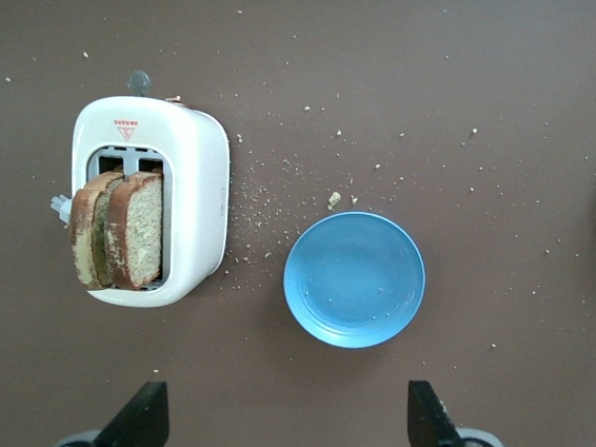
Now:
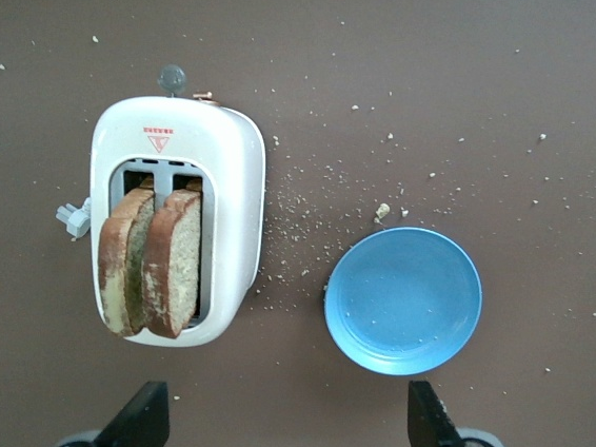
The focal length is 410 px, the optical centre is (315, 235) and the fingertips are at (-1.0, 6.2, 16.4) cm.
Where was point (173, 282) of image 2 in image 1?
[131, 240]
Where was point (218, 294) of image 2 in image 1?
[176, 259]
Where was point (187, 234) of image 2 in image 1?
[146, 205]
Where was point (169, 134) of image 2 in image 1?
[134, 125]
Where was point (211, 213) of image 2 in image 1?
[170, 191]
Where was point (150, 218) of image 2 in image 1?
[113, 189]
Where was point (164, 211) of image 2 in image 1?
[125, 183]
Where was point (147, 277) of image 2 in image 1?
[109, 234]
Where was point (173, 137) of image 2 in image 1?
[137, 128]
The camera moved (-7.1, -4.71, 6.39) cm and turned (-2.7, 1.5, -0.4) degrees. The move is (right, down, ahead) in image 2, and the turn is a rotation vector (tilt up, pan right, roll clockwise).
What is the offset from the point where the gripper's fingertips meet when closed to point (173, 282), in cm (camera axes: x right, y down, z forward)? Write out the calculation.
Match in image 1: (131, 240)
Lens distortion: small
Corrected for the turn = (131, 240) rotated by (2.7, -1.5, 0.4) degrees = (118, 219)
Shift in y = 219 − 282 = -63 px
Pixels from centre = 219 − 235 = -16 px
Depth = (focal length × move down − pixels from centre × move ahead) / shift = (410 × (-4.71) − (-16) × 6.39) / (-63) = (-1931.1 − (-102.24)) / (-63) = -1828.86 / (-63) = 29.0 cm
Right of the camera = (x − centre x) × depth / focal length = (173 − 315) × 29.0 / 410 = -10.0 cm
Down from the camera = (y − centre y) × depth / focal length = (282 − 235) × 29.0 / 410 = 3.3 cm
Offset = (right, down, depth) − fingertips = (-10.0, 3.3, 29.0) − (-1.0, 6.2, 16.4) = (-9.0, -2.9, 12.6) cm
If I closed now, would that point be between the fingertips? no
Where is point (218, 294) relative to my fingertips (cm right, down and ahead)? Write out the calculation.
Match in image 1: (176, 259)
Lens distortion: small
Corrected for the turn = (176, 259) rotated by (2.7, -1.5, 0.4) degrees = (164, 239)
Shift in y = 239 − 294 = -55 px
Pixels from centre = 239 − 235 = 4 px
Depth = (focal length × move down − pixels from centre × move ahead) / shift = (410 × (-4.71) − 4 × 6.39) / (-55) = (-1931.1 − 25.56) / (-55) = -1956.66 / (-55) = 35.6 cm
Right of the camera = (x − centre x) × depth / focal length = (218 − 315) × 35.6 / 410 = -8.4 cm
Down from the camera = (y − centre y) × depth / focal length = (294 − 235) × 35.6 / 410 = 5.1 cm
Offset = (right, down, depth) − fingertips = (-8.4, 5.1, 35.6) − (-1.0, 6.2, 16.4) = (-7.4, -1.1, 19.2) cm
If I closed now, would that point be between the fingertips? no
